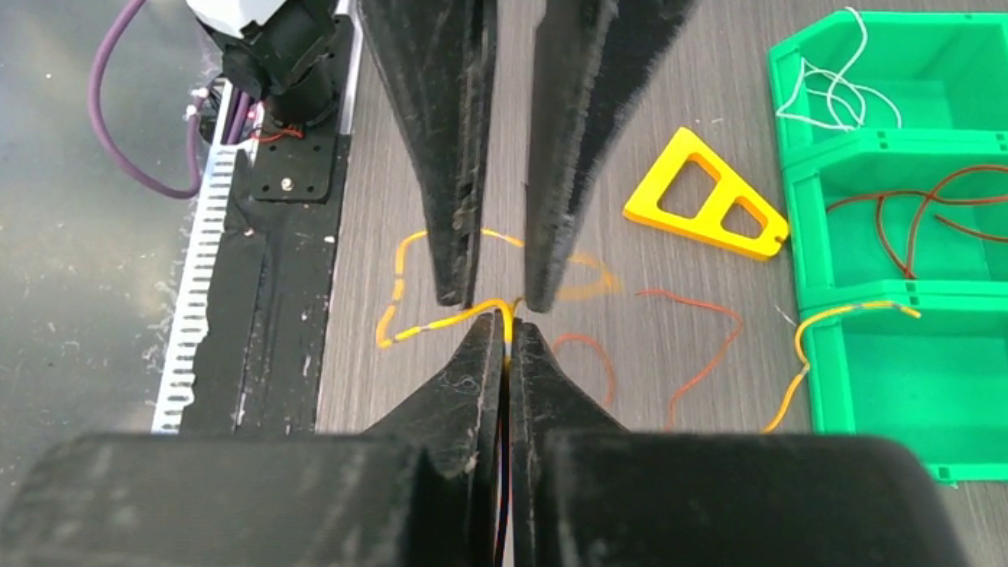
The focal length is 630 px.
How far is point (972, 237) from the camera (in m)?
0.521
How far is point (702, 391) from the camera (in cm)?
48.9
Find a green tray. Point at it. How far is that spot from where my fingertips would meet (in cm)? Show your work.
Where the fingertips would meet: at (505, 333), depth ~ 14.9 cm
Green tray: at (985, 384), depth ~ 48.3 cm
Forward = object depth - fingertip depth = 48.3 - 14.9 = 33.4 cm
Right of the fingertips ~ 36.7 cm
Down from the fingertips ~ 7.8 cm
Straight-line distance = sqrt(forward**2 + right**2 + down**2) = sqrt(33.4**2 + 36.7**2 + 7.8**2) = 50.2 cm
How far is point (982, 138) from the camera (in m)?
0.469
